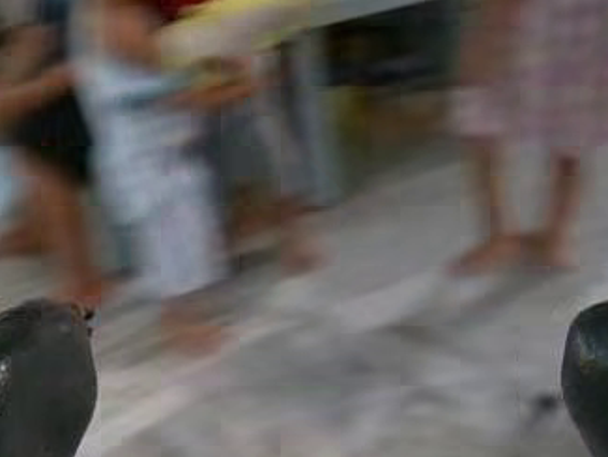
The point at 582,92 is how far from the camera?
120.3 centimetres.
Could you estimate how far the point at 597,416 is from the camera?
9.4 centimetres.
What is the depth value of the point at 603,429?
9.3 centimetres.
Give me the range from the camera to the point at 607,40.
116.3 centimetres.
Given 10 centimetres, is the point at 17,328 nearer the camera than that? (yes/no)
Yes.
